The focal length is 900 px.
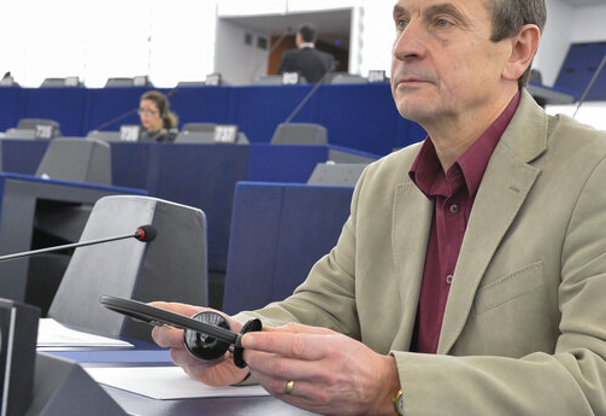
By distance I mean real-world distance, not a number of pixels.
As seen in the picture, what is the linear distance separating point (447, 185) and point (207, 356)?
444 millimetres

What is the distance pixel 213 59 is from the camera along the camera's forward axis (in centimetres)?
1475

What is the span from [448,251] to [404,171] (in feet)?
0.67

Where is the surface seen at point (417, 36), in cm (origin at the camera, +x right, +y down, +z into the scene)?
(16, -24, 127)

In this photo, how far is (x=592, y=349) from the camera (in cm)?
97

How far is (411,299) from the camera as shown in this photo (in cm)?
122

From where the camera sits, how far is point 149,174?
6019mm

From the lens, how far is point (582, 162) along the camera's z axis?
3.70 feet

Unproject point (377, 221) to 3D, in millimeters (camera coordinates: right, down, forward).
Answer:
(114, 20, 1363)

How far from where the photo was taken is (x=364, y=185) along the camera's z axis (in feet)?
4.78

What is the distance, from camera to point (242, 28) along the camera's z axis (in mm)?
15023

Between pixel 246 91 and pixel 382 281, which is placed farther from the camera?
pixel 246 91

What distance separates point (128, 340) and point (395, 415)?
0.70m

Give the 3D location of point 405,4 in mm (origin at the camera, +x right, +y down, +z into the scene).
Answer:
(148, -294, 1289)

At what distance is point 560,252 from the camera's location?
3.58ft

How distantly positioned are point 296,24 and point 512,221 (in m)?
13.6

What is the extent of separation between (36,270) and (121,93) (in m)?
7.00

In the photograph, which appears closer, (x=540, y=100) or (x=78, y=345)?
(x=78, y=345)

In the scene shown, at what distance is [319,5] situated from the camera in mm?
13351

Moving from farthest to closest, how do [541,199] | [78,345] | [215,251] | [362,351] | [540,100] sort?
[540,100] → [215,251] → [78,345] → [541,199] → [362,351]

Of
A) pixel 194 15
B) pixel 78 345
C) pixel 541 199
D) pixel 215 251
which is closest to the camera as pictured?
pixel 541 199

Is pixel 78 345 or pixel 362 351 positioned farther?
pixel 78 345

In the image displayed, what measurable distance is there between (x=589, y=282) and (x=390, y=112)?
262 inches
